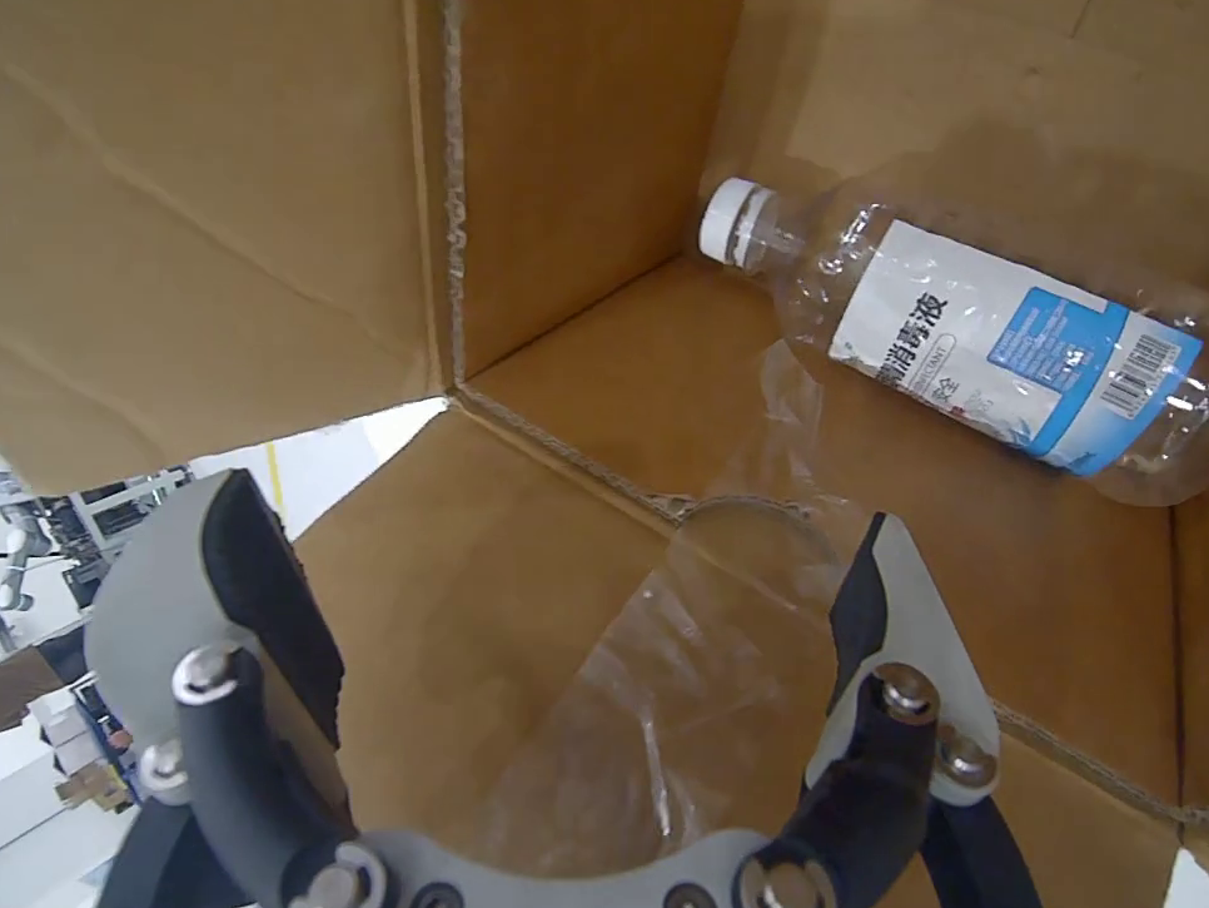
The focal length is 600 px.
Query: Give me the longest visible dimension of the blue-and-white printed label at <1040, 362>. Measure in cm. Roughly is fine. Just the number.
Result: 10
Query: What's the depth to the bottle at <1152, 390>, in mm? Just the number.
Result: 164
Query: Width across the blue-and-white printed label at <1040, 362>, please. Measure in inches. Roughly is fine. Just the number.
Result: 2
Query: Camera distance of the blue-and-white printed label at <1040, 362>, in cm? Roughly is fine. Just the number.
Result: 18
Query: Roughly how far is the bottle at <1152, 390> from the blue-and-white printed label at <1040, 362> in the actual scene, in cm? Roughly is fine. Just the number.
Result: 3
